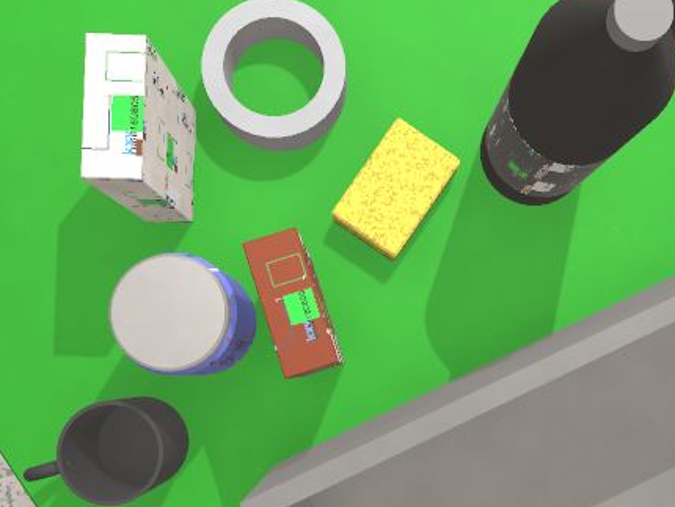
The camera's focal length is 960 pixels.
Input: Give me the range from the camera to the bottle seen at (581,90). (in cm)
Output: 52.2
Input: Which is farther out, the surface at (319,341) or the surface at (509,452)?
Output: surface at (509,452)
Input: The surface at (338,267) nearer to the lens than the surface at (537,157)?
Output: No
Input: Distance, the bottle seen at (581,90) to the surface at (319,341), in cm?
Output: 21.2
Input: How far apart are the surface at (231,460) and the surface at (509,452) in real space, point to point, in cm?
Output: 22.1
